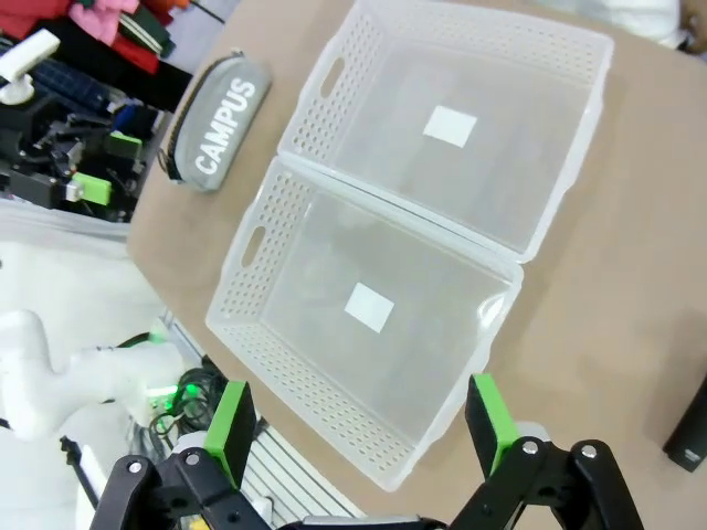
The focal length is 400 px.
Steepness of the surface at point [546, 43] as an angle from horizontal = 85°
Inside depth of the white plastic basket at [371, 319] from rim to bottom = 7 centimetres
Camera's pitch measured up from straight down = 33°
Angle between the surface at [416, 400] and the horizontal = 1°
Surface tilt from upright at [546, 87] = 89°
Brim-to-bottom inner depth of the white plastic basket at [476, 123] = 7 centimetres
